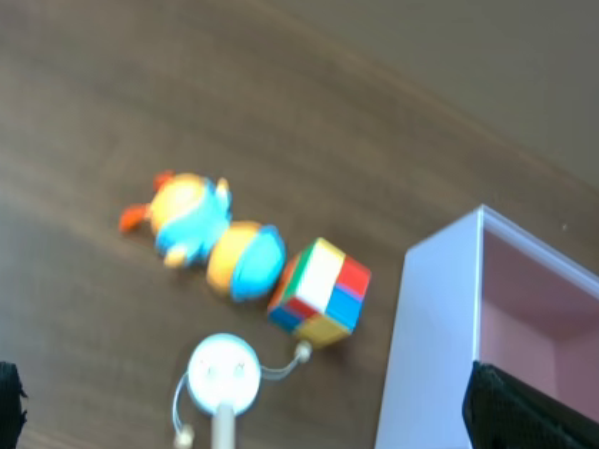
Input: How far should the end effector advance along its axis to be level with the blue-yellow duck toy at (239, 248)? I need it in centimetres.
Output: 20.7 cm.
Input: What direction, left or right, puts the gripper in line with the colour cube?
Output: Right.
Input: What is the remaining forward travel for the fingers to reach the colour cube? I need it in centimetres.
Output: 18.7 cm.
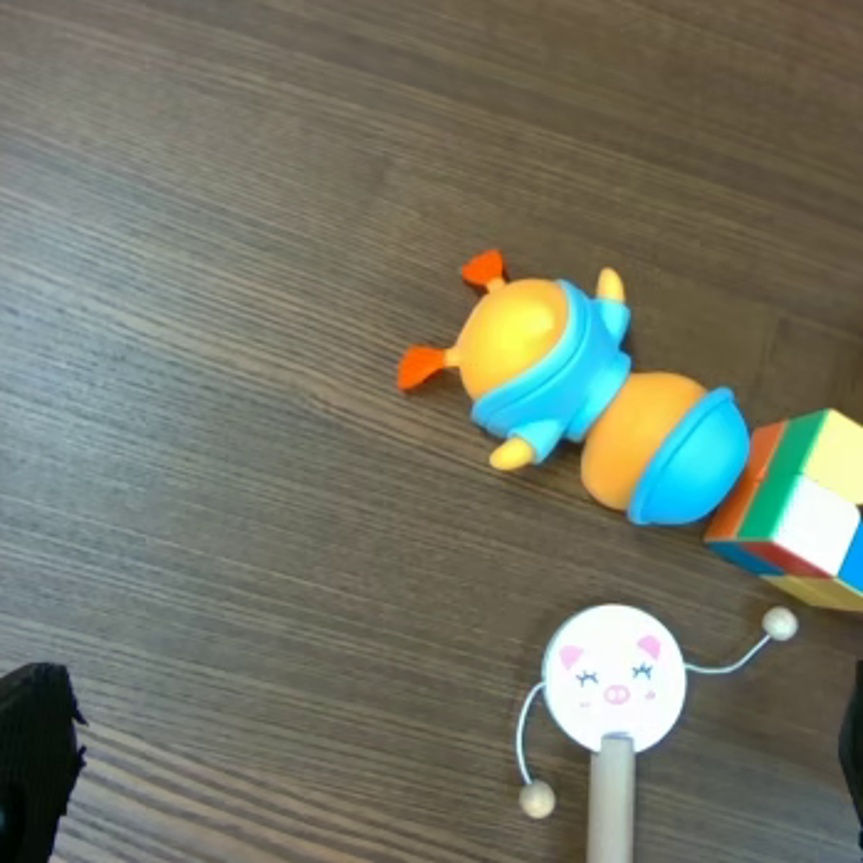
Input: How far should the end effector advance along its axis to be level with the colour cube? I need it in centimetres.
Output: 14.2 cm.
Input: What direction, left or right, puts the gripper in line with the colour cube?
Output: Right.
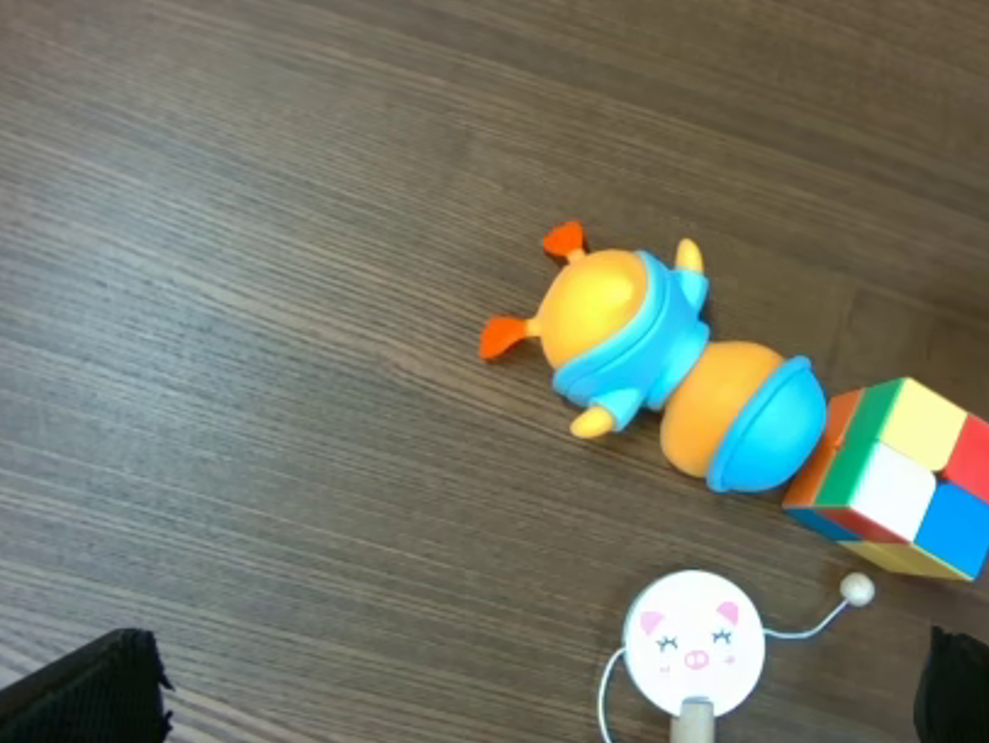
Input: How far should the end effector advance along its axis to be level with the colour cube? I need it in centimetres.
Output: 14.3 cm.
Input: What direction, left or right, puts the gripper in line with the colour cube?
Output: Right.
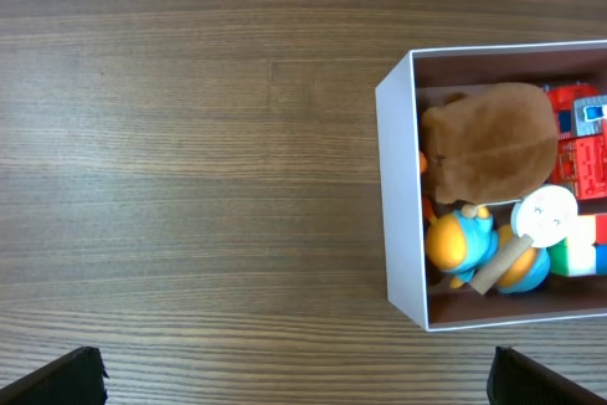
Input: How far should the end effector advance along its axis to be level with the blue-yellow duck toy? I need it in centimetres.
Output: 20.6 cm.
Input: What direction, left or right, puts the gripper in line with the blue-yellow duck toy?
Output: Right.
